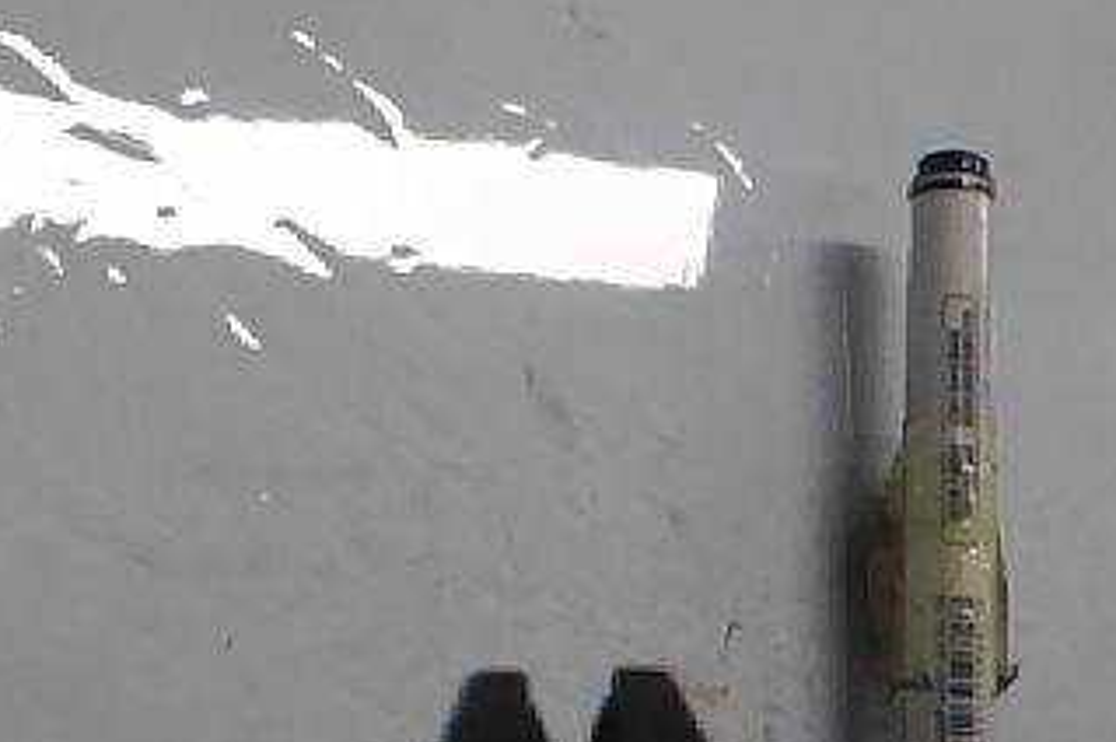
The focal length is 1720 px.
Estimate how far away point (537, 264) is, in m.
0.294
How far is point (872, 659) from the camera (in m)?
0.302
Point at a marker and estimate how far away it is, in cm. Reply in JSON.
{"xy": [949, 652], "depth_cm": 28.3}
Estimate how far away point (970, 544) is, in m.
0.289
